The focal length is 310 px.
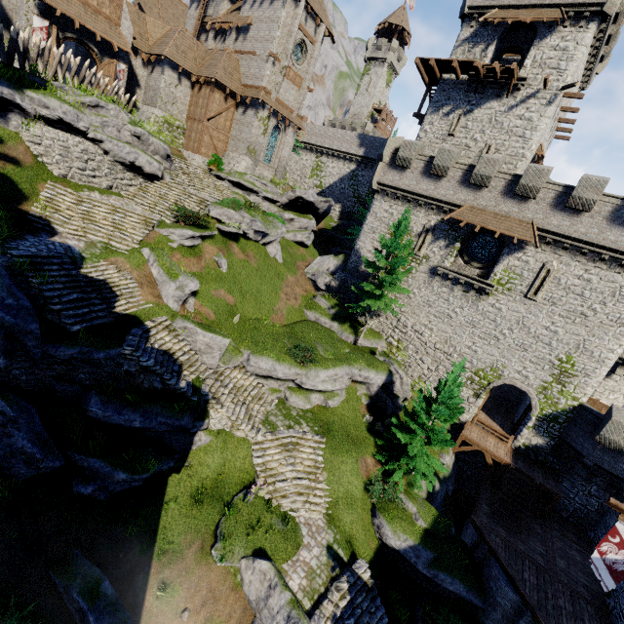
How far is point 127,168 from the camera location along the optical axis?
21.4 meters

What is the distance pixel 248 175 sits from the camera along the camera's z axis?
3056 centimetres

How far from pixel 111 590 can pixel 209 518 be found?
12.4 feet

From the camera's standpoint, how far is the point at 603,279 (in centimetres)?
1920

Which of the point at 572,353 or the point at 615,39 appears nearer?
the point at 572,353

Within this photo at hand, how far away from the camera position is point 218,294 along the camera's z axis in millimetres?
20391

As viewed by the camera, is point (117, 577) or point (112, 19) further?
point (112, 19)

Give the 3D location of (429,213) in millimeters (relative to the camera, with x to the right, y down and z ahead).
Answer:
(9220, -7766, 24484)

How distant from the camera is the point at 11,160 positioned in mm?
15914

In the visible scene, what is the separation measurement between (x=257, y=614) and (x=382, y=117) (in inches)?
2944

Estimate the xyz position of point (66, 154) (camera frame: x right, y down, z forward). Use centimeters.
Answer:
(-1428, -917, 1817)

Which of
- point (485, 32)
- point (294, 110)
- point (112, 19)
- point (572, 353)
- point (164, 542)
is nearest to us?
point (164, 542)

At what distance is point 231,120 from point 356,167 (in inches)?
698

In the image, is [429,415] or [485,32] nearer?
[429,415]

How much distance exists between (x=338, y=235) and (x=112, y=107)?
85.2 ft

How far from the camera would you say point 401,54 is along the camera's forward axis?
62.0 metres

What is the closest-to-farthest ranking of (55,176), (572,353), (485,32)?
1. (55,176)
2. (572,353)
3. (485,32)

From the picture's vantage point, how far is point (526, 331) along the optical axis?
2155 centimetres

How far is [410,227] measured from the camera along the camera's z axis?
2547cm

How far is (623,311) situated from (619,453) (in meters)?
8.39

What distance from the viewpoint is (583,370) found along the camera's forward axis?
1997cm

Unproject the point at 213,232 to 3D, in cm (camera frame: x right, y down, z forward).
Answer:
(-677, -544, 2136)

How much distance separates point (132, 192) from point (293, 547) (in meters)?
23.8
